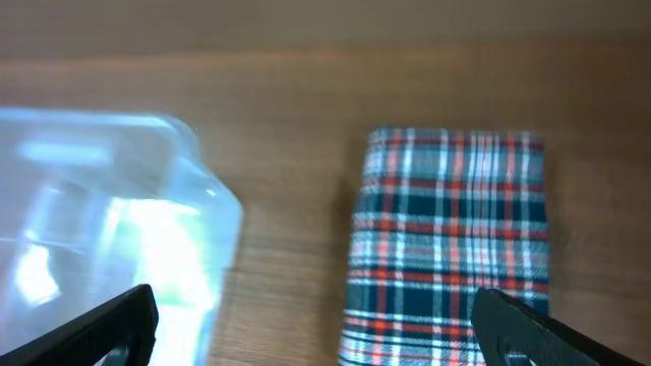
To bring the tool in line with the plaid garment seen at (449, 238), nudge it right.
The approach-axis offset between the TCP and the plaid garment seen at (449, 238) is 140 mm.
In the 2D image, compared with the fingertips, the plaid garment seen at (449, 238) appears higher.
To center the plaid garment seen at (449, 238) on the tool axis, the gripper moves 96 mm right and 73 mm down.
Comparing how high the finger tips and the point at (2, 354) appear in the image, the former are higher.
